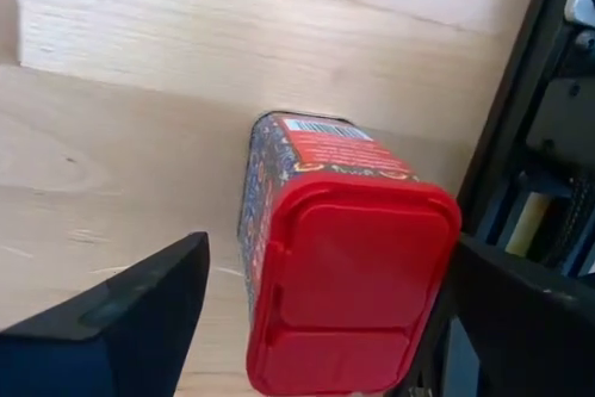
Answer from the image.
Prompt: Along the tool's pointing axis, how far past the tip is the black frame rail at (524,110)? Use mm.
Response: 60 mm.

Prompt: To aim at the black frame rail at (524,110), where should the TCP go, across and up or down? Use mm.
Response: 81 mm to the right and 28 mm up.

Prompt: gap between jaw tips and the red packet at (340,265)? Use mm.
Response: 17 mm.

